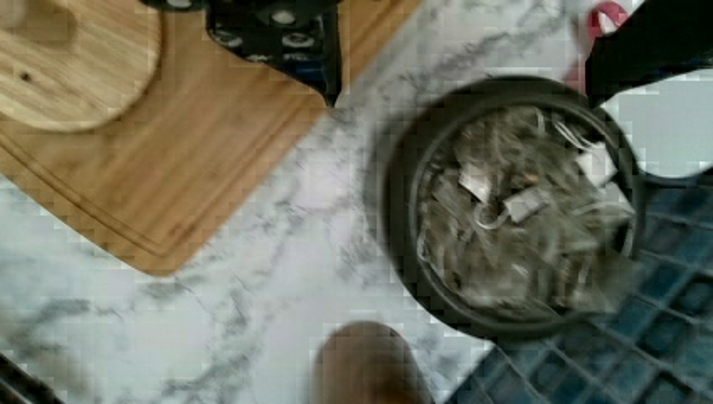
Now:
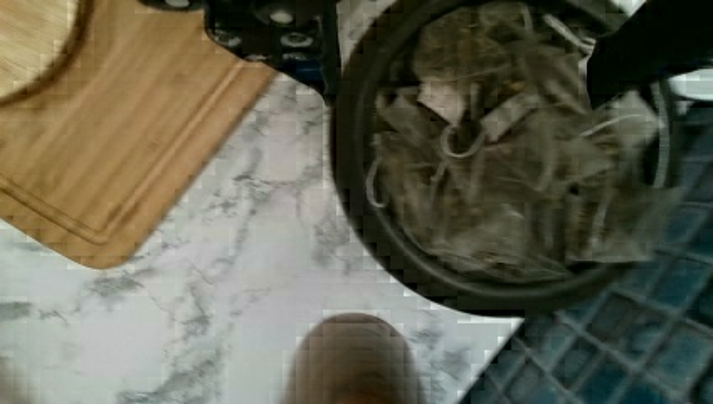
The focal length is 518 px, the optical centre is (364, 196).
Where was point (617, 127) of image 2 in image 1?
[600, 210]
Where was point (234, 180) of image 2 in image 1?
[275, 205]
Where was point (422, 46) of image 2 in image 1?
[463, 138]
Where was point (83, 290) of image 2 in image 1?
[137, 292]
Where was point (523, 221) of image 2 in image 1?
[527, 274]
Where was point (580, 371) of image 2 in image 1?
[552, 380]
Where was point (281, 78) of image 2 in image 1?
[321, 118]
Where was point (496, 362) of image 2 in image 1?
[480, 366]
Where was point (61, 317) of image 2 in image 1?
[117, 314]
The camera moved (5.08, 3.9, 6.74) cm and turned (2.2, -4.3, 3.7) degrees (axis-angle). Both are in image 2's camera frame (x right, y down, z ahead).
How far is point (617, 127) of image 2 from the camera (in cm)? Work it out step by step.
In image 1: (600, 210)
Lens distortion: small
Without the rotation = (600, 210) rotated by (-2.2, 4.3, -3.7) degrees = (650, 214)
Shift in y = 214 - 127 = 87 px
Pixels from centre = 214 - 196 = 18 px
Depth = (focal length × move down - pixels from centre × move ahead) / shift = (518 × 3.9 - 18 × 6.74) / 87 = (2020.2 - 121.32) / 87 = 1898.88 / 87 = 21.8 cm
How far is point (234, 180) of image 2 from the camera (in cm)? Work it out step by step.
In image 1: (275, 205)
Lens distortion: small
Without the rotation = (275, 205) rotated by (-2.2, 4.3, -3.7) degrees = (316, 229)
Shift in x = 316 - 234 = 82 px
Pixels from centre = 316 - 364 = -48 px
Depth = (focal length × move right - pixels from centre × move ahead) / shift = (518 × 5.08 - (-48) × 6.74) / 82 = (2631.44 - (-323.52)) / 82 = 2954.96 / 82 = 36.0 cm
